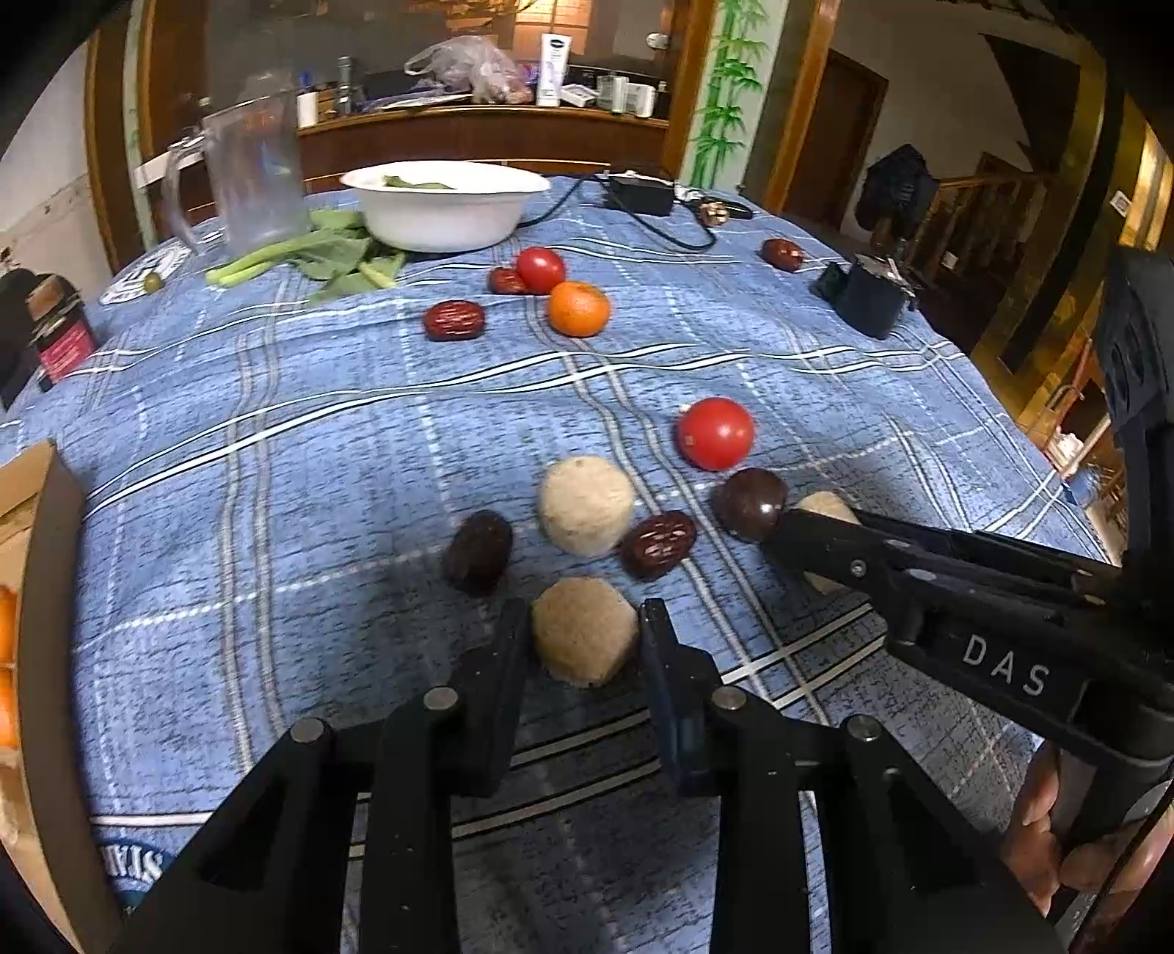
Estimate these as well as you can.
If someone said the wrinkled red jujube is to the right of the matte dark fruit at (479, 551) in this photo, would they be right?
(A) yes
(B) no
A
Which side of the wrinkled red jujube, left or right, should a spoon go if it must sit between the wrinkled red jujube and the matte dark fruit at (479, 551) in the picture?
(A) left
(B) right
A
